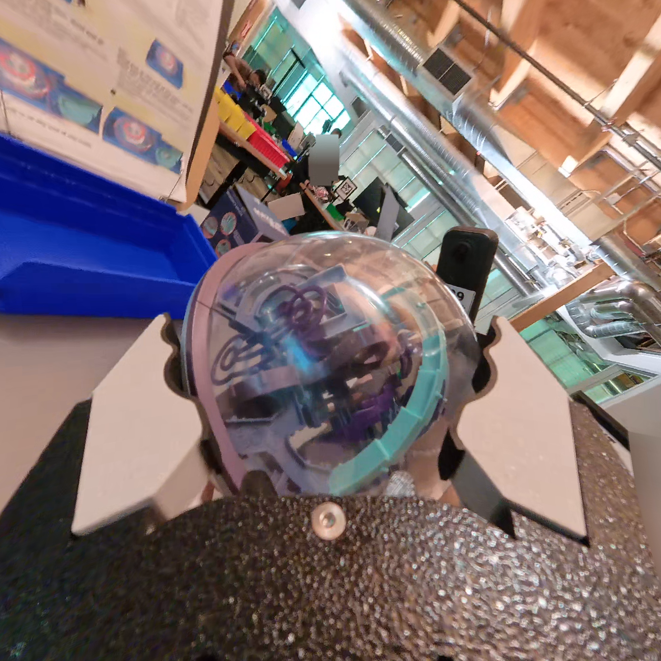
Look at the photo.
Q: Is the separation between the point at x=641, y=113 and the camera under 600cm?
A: Yes.
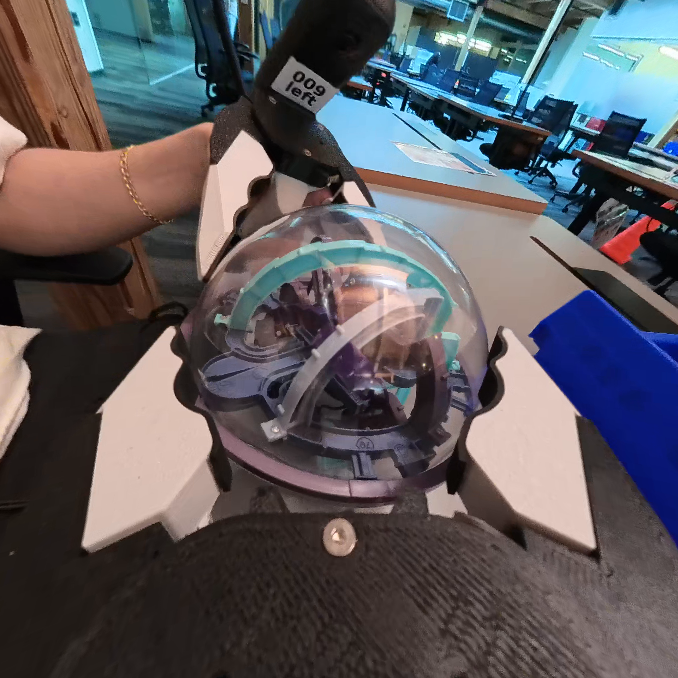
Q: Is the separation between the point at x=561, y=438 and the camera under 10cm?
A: Yes.
